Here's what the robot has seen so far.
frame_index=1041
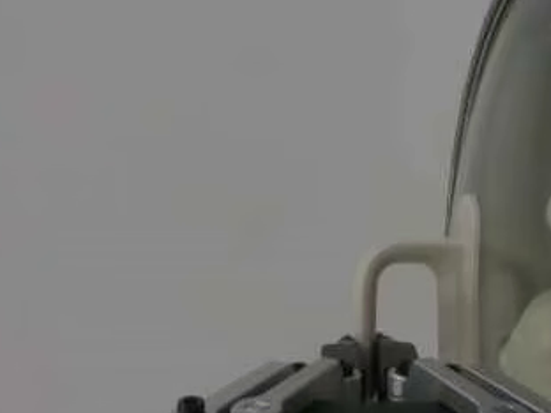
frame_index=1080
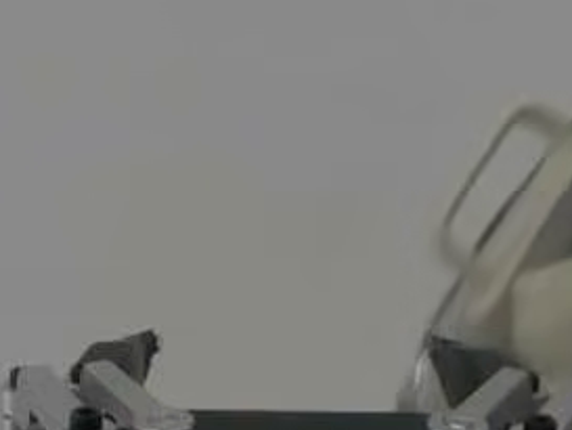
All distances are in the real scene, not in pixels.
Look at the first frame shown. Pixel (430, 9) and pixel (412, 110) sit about 95 mm from each other.
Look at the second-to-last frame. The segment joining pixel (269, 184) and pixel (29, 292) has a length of 224 mm.
